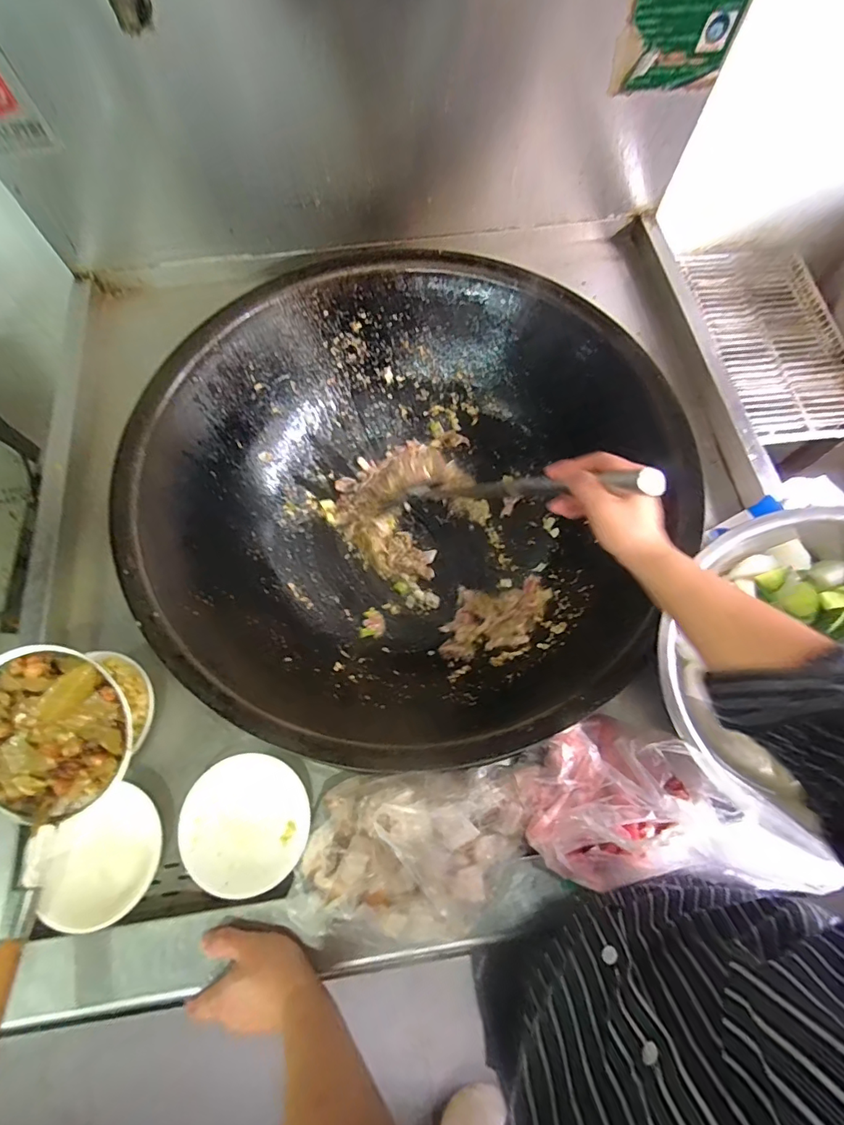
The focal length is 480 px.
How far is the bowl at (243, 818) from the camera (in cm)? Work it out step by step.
Endpoints: (246, 752), (245, 900)
Physical size: about 18.0 cm
Apparent size = sqrt((246 - 245)^2 + (900 - 752)^2) = 148 px
Distance from the camera = focal length * physical size / apparent size = 480 * 18.0 / 148 = 58.4 cm
